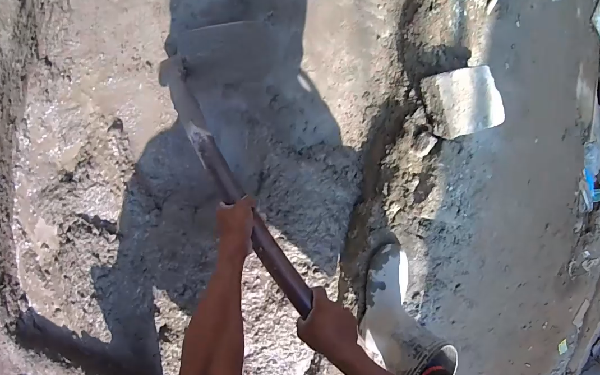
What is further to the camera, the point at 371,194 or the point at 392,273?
the point at 371,194

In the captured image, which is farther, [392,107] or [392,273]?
[392,107]

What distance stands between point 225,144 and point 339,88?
31.8cm

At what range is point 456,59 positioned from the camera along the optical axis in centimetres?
78.7

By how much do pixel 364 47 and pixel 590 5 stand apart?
114.3 cm

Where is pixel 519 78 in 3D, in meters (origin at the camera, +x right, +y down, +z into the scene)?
(0.720, -0.363, 0.943)

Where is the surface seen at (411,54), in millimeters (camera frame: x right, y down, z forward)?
(267, -330, 781)

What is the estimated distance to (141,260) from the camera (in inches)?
29.77

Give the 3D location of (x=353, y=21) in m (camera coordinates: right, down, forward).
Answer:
(0.120, -0.425, 0.810)

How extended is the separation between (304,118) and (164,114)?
13.99 inches

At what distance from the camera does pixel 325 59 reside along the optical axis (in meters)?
0.827

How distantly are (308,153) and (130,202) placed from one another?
1.530ft

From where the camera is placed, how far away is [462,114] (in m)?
0.707

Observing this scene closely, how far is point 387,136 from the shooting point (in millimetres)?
823

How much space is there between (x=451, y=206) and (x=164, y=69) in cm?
73.7

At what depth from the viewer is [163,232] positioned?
2.538 feet

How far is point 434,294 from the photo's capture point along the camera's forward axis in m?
0.993

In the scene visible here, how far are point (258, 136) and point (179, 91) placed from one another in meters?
0.253

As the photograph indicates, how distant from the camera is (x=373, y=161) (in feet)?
2.784

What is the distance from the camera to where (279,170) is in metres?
0.822
